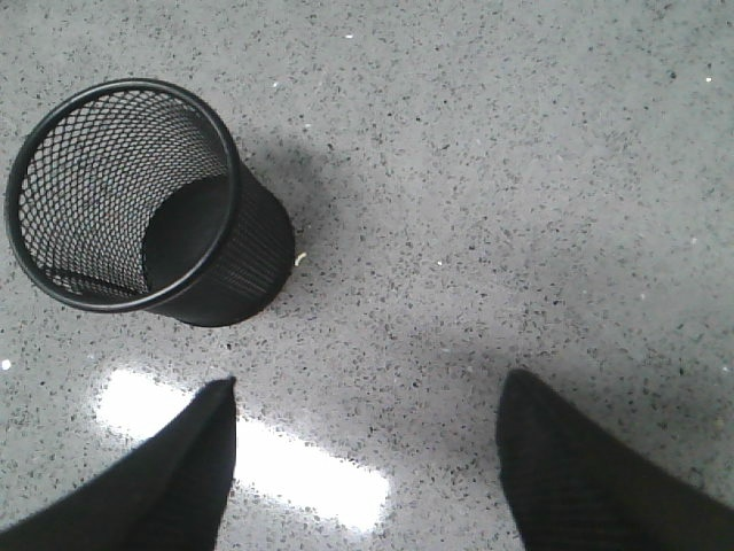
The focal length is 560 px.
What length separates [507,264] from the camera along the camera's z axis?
28.0 cm

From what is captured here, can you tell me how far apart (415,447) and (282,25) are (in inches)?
9.47

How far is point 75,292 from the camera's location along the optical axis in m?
0.21

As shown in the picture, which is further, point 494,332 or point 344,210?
point 344,210

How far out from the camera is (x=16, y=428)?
0.29 metres

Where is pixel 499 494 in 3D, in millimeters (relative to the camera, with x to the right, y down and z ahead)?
(58, 105, 257)

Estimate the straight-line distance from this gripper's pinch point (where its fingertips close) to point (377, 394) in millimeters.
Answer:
159

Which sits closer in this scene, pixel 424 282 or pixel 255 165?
pixel 424 282

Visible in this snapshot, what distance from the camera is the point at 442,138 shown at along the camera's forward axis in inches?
11.75

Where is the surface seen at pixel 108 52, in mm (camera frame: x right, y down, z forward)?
(-153, -123, 330)

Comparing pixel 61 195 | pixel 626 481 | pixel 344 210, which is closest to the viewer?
pixel 626 481

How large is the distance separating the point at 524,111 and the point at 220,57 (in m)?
0.17

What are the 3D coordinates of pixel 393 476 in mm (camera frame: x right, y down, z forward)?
(11, 100, 264)

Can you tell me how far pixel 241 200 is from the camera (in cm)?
20.5

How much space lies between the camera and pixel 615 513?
2.63 inches

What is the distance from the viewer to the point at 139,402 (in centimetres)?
28.3

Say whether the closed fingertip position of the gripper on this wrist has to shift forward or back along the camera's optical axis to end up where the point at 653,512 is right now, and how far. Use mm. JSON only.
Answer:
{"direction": "back", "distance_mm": 51}

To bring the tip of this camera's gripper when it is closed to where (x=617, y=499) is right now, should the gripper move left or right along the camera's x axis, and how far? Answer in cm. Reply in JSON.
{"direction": "right", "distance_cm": 2.9}

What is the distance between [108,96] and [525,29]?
215mm

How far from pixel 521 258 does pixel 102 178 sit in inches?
7.85

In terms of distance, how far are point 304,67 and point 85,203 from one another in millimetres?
139

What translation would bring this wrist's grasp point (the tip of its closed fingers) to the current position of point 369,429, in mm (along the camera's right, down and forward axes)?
(-1, 48, 152)

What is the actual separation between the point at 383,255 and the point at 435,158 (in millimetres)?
58

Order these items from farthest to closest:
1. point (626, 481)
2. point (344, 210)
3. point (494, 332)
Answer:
1. point (344, 210)
2. point (494, 332)
3. point (626, 481)

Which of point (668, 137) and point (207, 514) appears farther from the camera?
point (668, 137)

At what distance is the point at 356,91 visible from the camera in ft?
1.02

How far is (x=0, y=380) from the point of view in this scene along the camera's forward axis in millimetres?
292
